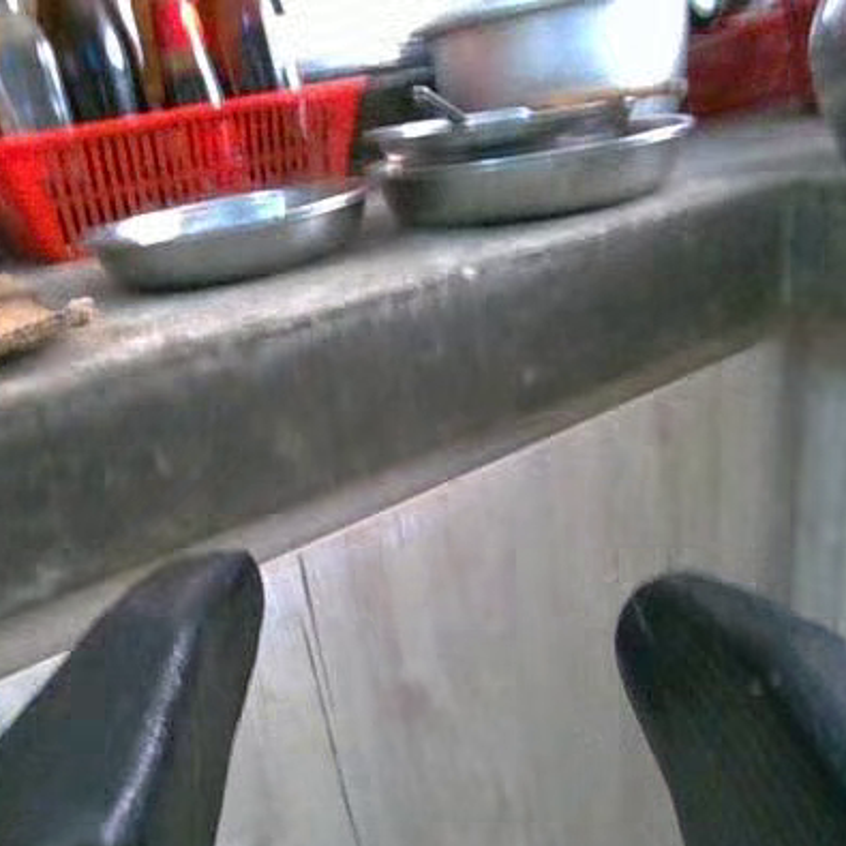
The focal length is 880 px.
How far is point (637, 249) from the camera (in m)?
0.408
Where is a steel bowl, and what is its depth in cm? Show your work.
Position in the image: (238, 236)
Edges: (103, 264), (359, 213)
Apparent span = √((359 − 103)² + (264 − 213)²) = 261 px
True span ≈ 12.8 cm
Depth = focal length × true span ÷ apparent span = 880 × 12.8 ÷ 261 = 43.2 cm
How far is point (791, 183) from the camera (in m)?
0.451
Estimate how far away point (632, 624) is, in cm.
10.3
